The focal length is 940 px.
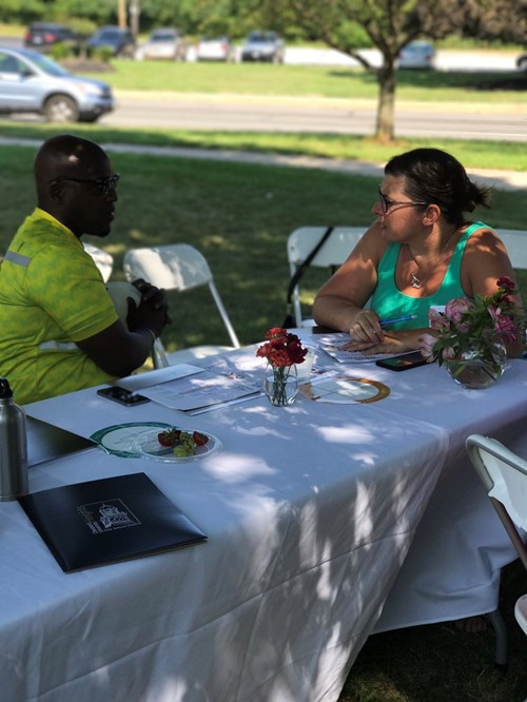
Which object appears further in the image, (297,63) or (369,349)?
(297,63)

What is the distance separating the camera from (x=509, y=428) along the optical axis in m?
2.78

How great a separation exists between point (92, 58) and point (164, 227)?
1144 inches

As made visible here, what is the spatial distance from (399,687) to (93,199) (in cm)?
187

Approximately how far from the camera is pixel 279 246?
870 centimetres

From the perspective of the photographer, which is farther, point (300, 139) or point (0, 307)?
point (300, 139)

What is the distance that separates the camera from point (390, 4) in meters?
13.2

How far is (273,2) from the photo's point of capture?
14.2m

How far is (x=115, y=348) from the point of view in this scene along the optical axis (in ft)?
10.3

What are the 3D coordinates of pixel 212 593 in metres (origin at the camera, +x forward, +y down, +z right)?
(1.91, 0.49, -0.10)

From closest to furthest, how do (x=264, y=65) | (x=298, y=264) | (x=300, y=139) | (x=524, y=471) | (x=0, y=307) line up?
(x=524, y=471) < (x=0, y=307) < (x=298, y=264) < (x=300, y=139) < (x=264, y=65)

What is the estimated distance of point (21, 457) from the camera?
2.00m

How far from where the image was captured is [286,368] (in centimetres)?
264

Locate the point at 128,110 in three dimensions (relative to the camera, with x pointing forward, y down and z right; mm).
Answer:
(21562, -5539, -3115)

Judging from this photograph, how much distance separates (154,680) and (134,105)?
22.2m

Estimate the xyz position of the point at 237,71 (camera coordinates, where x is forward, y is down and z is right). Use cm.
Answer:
(3697, -1103, -102)

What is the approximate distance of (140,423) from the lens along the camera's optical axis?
2486 mm

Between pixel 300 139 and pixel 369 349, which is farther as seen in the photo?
pixel 300 139

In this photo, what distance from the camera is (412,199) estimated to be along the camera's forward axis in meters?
3.45

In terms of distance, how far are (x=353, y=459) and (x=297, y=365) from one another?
0.65 m

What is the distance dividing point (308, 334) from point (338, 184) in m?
7.56

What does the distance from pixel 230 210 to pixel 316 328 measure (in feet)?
21.7

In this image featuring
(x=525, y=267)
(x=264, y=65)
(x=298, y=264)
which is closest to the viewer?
(x=525, y=267)
